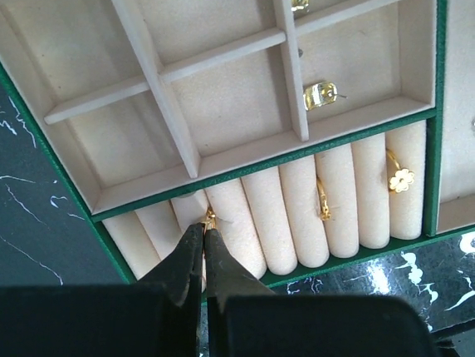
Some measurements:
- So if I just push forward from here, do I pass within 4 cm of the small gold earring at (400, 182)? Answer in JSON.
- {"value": false}
